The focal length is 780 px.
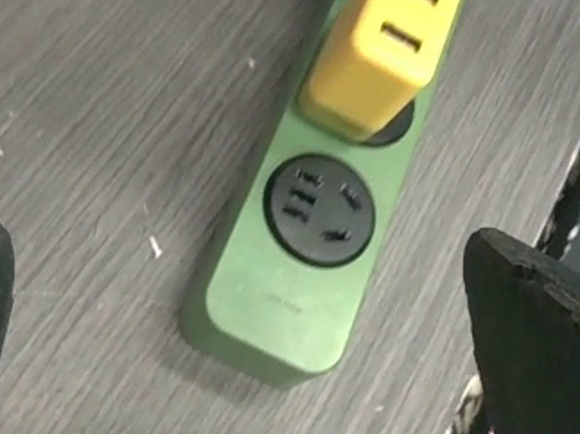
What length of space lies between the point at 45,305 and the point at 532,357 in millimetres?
157

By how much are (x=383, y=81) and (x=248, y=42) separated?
8.5 cm

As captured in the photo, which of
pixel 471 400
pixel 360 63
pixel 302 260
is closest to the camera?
pixel 360 63

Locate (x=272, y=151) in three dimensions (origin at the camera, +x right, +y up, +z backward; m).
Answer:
(-0.006, 0.020, -0.240)

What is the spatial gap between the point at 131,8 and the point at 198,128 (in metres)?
0.051

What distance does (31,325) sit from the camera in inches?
8.95

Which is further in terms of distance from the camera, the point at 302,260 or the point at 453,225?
the point at 453,225

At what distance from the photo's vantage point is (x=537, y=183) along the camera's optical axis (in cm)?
31.2

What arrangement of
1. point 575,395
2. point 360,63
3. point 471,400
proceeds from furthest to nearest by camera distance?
1. point 471,400
2. point 360,63
3. point 575,395

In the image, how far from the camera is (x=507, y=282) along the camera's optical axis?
0.414 ft

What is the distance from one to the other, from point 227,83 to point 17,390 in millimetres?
124

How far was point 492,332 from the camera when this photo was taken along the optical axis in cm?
13.5

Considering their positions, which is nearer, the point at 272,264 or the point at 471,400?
the point at 272,264

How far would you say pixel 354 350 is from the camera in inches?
10.34

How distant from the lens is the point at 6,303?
147mm

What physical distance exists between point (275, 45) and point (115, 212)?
3.53 inches

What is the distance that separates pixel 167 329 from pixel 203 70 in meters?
0.092

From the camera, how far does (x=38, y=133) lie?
0.802 ft

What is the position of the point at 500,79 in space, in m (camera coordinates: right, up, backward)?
(0.086, 0.057, -0.321)

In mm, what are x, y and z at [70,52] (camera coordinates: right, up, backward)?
(-75, 56, -256)

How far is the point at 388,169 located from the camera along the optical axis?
9.94 inches

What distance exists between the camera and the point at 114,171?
250 millimetres

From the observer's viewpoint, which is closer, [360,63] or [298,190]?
[360,63]
